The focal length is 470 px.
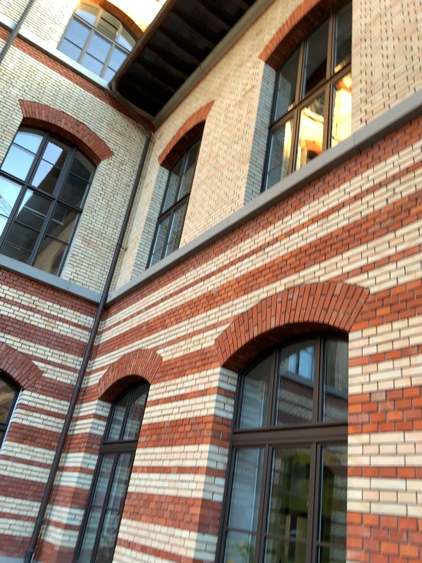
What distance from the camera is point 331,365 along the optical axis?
4.14 metres

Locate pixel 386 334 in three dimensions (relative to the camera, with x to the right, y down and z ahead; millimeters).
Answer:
(1294, 429, 3420)

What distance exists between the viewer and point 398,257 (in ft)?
11.9

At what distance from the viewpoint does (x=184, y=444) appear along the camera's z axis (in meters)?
4.92

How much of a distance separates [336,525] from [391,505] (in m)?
0.95

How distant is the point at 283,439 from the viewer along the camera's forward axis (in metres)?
4.13

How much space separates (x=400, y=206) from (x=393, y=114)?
0.99m

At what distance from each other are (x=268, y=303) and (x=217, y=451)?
1.55 meters

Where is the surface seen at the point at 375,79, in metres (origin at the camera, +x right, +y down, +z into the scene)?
(1.62, -1.92, 4.57)

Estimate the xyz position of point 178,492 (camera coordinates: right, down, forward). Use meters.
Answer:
(-0.32, 2.17, 4.68)

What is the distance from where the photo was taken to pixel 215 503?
4434mm

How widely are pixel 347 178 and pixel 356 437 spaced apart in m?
2.45

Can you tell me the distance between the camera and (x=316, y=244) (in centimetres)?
454

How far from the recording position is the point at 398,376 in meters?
3.19

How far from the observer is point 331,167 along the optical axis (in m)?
4.81

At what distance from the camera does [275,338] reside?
461 cm
